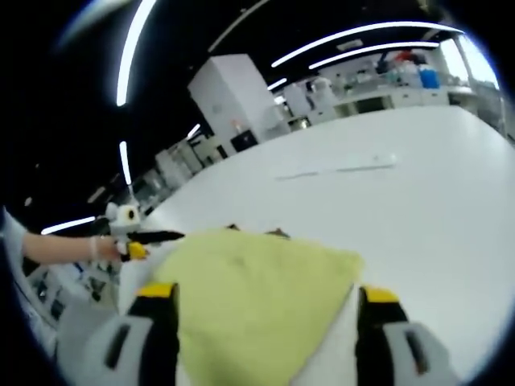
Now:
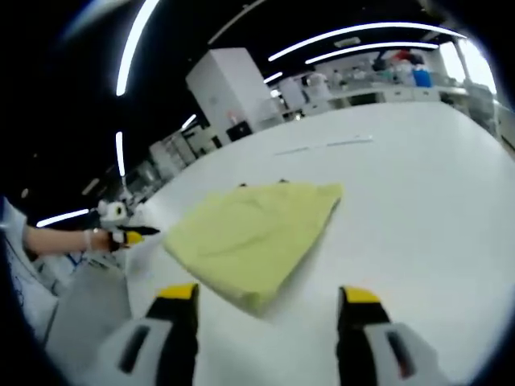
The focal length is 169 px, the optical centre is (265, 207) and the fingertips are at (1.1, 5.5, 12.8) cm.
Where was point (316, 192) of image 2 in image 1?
[326, 261]
